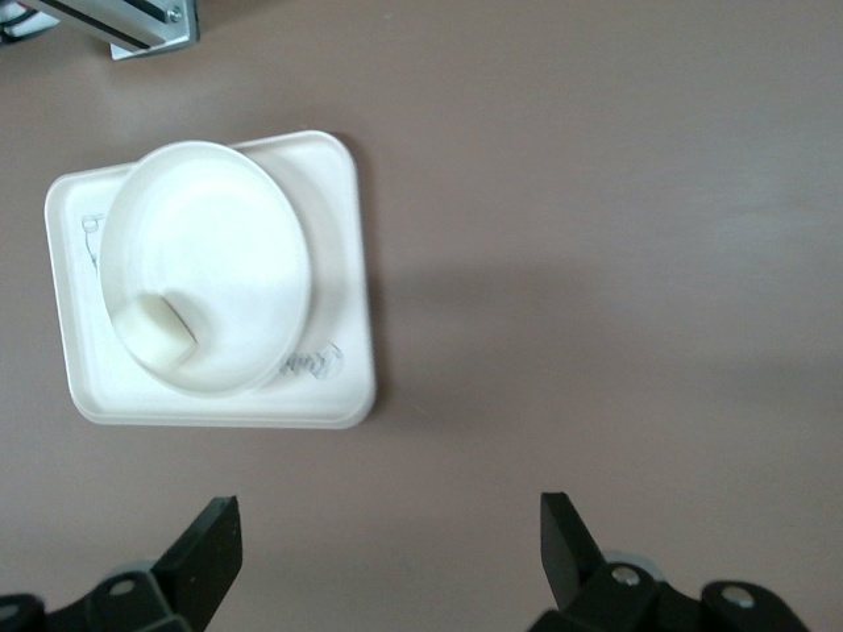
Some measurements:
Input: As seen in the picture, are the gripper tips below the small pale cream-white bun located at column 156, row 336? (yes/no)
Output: yes
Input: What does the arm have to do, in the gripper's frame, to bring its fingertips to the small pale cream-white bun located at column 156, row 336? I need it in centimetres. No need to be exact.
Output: left: 21 cm, up: 2 cm, forward: 26 cm
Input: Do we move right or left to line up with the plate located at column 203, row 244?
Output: left
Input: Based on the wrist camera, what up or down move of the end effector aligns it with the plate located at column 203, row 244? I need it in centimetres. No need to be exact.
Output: up: 9 cm
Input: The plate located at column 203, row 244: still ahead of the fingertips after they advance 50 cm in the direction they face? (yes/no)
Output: no
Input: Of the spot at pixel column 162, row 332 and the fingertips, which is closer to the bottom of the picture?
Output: the fingertips
